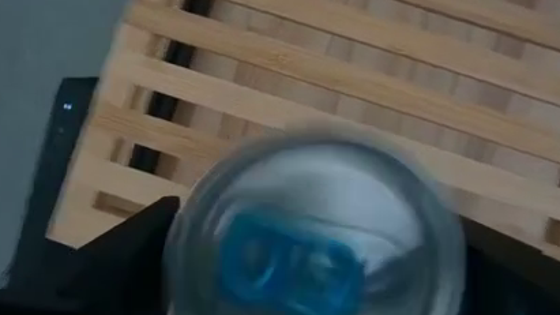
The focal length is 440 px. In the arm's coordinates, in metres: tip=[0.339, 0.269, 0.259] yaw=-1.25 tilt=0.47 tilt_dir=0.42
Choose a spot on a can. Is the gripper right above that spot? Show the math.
Can: at (315, 252)
Where the gripper would land: (306, 223)
Gap right in the image ≈ 0.000 m
Gap up in the image ≈ -0.003 m
Image right, in the arm's axes = (cos(yaw), sin(yaw)) = (cos(-1.25), sin(-1.25)) = (0.315, -0.949)
Image up, in the arm's axes = (-sin(yaw), cos(yaw)) = (0.949, 0.315)
Move = gap right * image right + gap up * image up = 0.000 * (0.315, -0.949) + (-0.003) * (0.949, 0.315) = (-0.003, -0.001) m
Target = tip + move = (0.339, 0.269) + (-0.003, -0.001) = (0.336, 0.268) m
Length of the move = sqrt((-0.003)^2 + (-0.001)^2) = 0.003 m
Lined up (within 0.02 m)? 0.003 < 0.02, so yes
